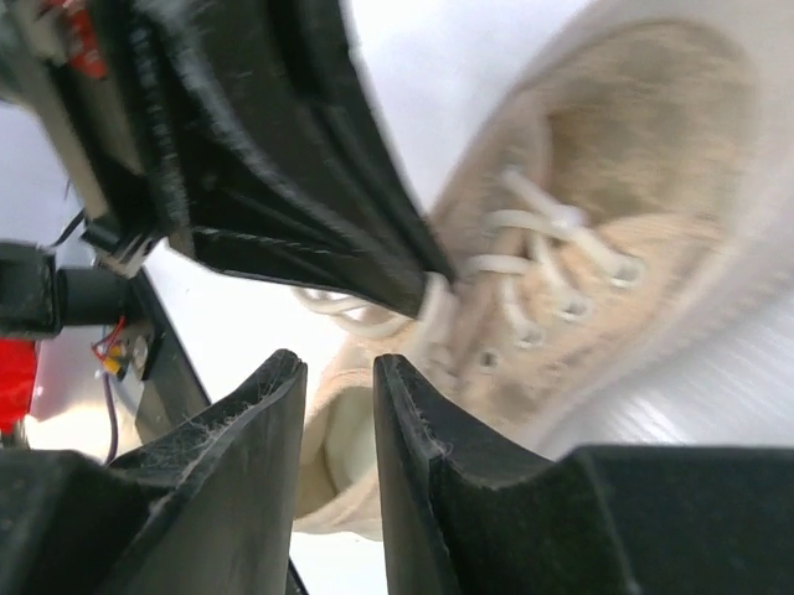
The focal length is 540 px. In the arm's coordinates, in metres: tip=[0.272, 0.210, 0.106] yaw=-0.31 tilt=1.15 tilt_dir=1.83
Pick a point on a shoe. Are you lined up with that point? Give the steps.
Shoe: at (659, 185)
Spot straight below the gripper: (531, 343)
Offset right in the picture ~ 0.059 m
Offset up in the picture ~ 0.048 m
Picture right, in the arm's axes = (cos(yaw), sin(yaw)) = (cos(-0.31), sin(-0.31)) = (0.952, -0.305)
Picture up, in the arm's axes = (-sin(yaw), cos(yaw)) = (0.305, 0.952)
Move = offset right * picture right + offset up * picture up = 0.059 * (0.952, -0.305) + 0.048 * (0.305, 0.952) = (0.071, 0.028) m
Target = tip + move = (0.272, 0.210) + (0.071, 0.028) = (0.343, 0.238) m
Length of the move = sqrt(0.071**2 + 0.028**2) = 0.076 m
Lined up (within 0.02 m)? 0.076 >= 0.02, so no
